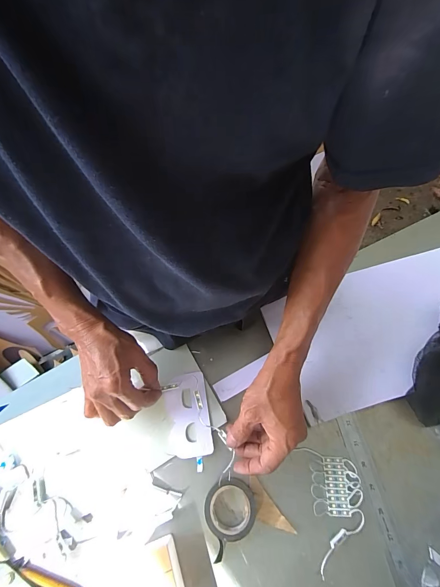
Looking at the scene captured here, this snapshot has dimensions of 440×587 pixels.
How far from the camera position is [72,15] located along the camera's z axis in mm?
134

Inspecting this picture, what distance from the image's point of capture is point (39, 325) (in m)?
1.124

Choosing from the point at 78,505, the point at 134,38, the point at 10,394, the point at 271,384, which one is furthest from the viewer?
the point at 10,394

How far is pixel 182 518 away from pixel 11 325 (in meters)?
1.064

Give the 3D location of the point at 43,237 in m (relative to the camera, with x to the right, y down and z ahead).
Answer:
(-0.157, -0.050, 0.268)

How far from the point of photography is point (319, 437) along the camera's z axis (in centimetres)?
40.7

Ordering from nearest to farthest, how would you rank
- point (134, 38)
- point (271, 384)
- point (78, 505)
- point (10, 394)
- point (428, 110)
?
point (134, 38) < point (428, 110) < point (271, 384) < point (78, 505) < point (10, 394)

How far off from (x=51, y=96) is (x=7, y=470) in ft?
1.454

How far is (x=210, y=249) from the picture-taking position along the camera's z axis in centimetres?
27.2

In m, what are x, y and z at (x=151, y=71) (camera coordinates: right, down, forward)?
(-0.038, -0.122, 0.165)

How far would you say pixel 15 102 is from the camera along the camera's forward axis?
0.172 m

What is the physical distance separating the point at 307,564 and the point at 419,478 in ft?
0.570

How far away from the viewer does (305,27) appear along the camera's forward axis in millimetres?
159

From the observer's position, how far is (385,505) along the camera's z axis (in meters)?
0.368

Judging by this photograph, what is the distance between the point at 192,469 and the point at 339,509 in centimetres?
18.7

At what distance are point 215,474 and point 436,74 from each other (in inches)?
17.59

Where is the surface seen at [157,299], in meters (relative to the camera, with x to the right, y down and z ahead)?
(-0.067, 0.006, 0.320)

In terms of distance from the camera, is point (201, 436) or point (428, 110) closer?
point (428, 110)

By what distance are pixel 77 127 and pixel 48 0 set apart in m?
0.054

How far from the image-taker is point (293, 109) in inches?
8.21

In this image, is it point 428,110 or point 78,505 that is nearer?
point 428,110

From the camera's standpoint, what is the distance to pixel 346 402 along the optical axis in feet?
1.355

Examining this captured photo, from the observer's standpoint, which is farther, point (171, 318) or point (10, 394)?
point (10, 394)
